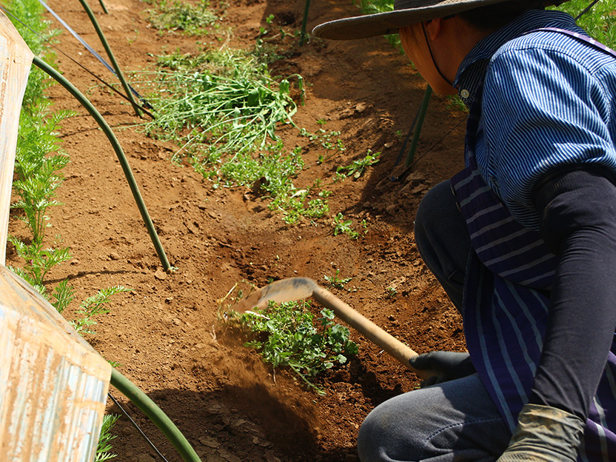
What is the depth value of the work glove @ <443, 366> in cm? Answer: 132 cm.
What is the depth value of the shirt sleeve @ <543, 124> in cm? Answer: 88 cm.
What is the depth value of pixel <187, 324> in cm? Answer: 178 cm.
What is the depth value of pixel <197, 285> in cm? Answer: 193 cm.
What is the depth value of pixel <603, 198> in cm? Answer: 86 cm.
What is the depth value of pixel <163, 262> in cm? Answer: 193 cm.
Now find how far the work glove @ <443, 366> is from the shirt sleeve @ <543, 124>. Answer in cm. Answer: 59 cm.
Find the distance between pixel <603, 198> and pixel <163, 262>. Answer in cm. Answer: 128 cm.
